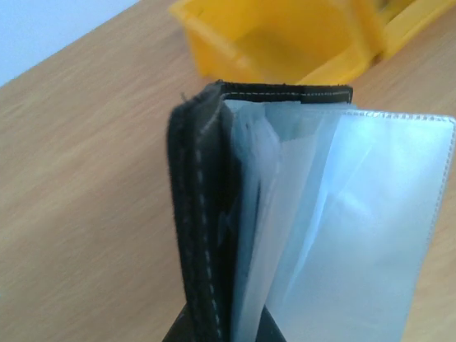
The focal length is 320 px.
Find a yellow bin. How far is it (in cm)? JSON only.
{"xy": [276, 41], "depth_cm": 39.3}
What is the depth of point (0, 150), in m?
0.404
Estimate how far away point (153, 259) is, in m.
0.293
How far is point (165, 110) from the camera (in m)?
0.380
